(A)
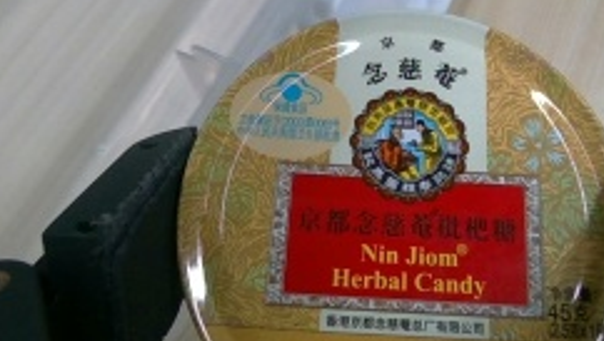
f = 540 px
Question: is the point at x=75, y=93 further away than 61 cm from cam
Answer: No.

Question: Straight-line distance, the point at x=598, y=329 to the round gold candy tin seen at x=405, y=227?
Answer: ~3.0 cm.

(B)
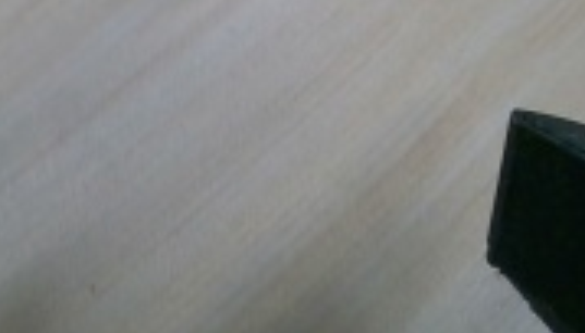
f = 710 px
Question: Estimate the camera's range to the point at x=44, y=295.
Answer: ~12.0 cm.

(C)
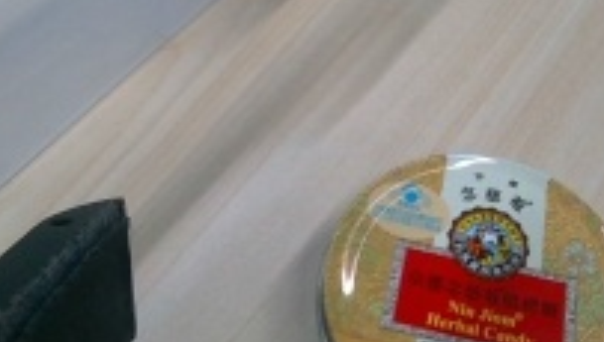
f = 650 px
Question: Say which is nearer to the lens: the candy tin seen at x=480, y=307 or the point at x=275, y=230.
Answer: The candy tin seen at x=480, y=307.

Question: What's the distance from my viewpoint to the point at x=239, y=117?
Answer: ~19.1 cm.

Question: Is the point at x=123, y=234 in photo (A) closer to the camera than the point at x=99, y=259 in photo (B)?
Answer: Yes.

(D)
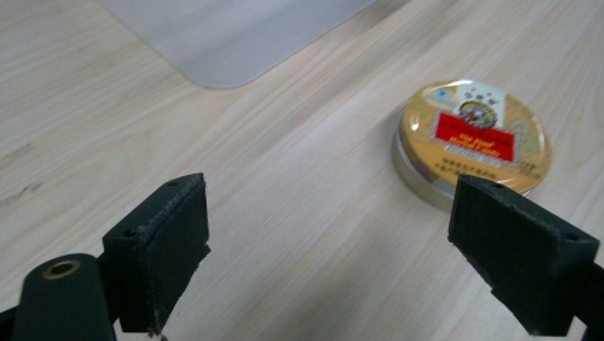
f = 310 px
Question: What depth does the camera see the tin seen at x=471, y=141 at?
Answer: ~14.5 cm.

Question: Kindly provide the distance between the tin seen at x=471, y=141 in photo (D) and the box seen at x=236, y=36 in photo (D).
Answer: ~16.5 cm.

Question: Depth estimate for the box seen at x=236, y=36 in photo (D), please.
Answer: ~21.5 cm.

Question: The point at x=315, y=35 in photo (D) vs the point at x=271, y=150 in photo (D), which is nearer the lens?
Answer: The point at x=271, y=150 in photo (D).

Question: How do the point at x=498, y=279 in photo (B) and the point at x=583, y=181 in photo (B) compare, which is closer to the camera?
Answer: The point at x=583, y=181 in photo (B).

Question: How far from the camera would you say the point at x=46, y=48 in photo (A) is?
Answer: ~25.6 cm.

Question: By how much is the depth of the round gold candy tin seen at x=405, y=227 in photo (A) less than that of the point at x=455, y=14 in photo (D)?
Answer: 16.0 cm.

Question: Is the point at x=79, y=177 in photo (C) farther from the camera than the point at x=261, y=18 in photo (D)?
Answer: No.

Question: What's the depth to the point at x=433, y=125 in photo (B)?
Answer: ~14.8 cm.

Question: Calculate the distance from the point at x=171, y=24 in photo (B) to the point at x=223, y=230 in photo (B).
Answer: ~4.5 cm.

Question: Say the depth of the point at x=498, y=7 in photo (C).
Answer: ~21.7 cm.

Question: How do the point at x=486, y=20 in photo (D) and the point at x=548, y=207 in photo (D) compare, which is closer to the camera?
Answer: The point at x=548, y=207 in photo (D).

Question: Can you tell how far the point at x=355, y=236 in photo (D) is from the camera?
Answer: ~14.6 cm.

